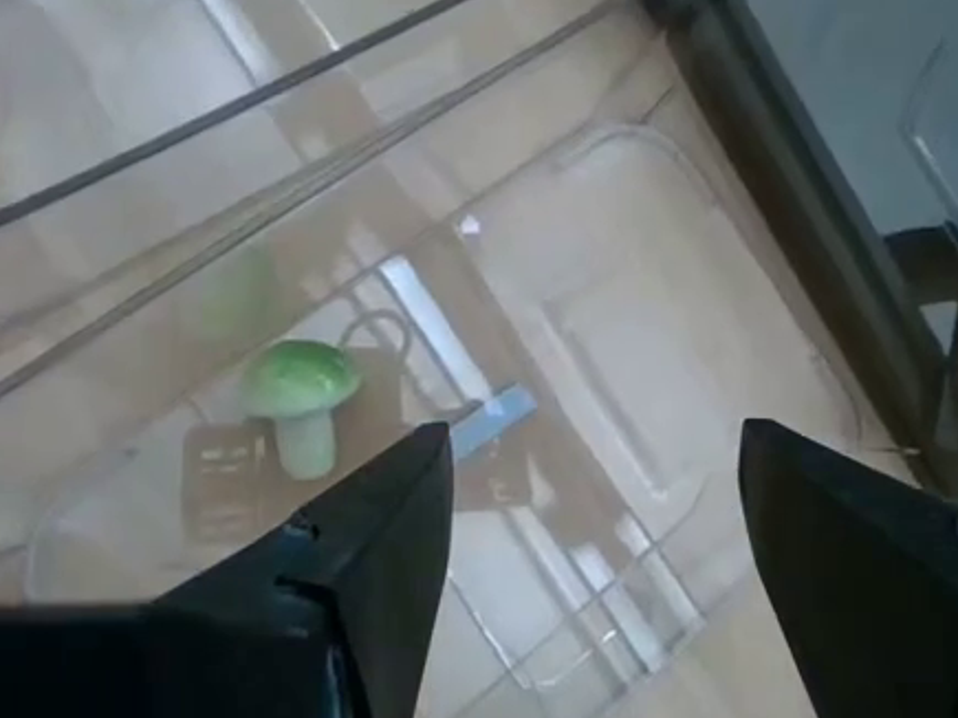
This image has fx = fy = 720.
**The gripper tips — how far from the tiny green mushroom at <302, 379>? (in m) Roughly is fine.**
Distance is 0.09 m.

